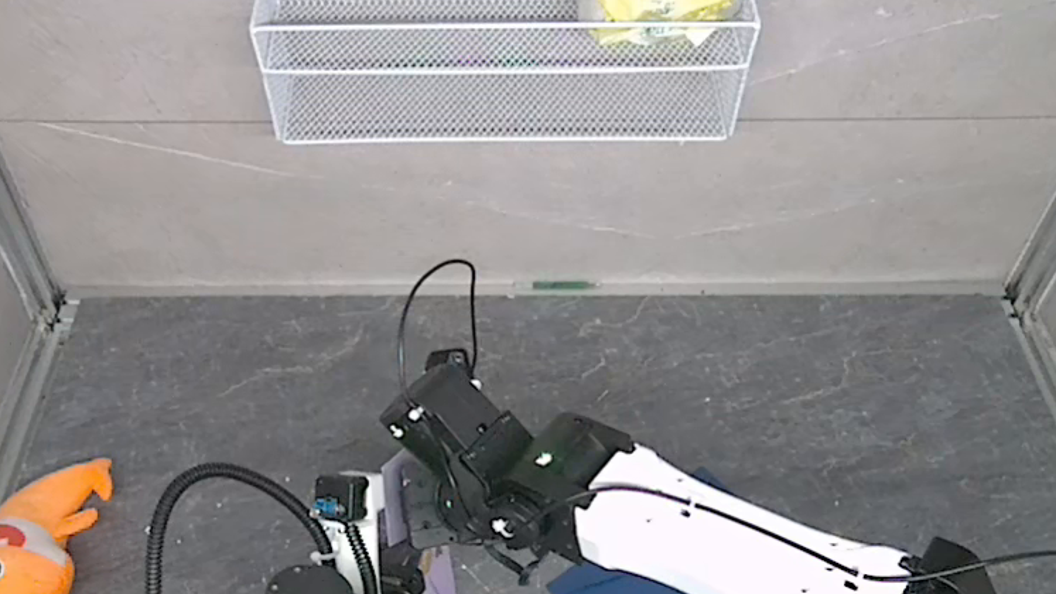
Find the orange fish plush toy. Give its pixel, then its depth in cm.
(0, 590), 88.4 cm
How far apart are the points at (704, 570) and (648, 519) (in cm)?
4.2
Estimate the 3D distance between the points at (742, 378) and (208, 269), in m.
0.644
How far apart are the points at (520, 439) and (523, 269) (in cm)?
59.2
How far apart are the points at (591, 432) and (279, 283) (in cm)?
72.1
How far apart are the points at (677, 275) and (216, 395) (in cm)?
56.6
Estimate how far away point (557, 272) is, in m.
1.243
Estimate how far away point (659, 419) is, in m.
1.119
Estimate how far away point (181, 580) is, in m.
0.995
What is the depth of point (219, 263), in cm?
124.4
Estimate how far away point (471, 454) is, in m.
0.660
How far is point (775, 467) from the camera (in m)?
1.078
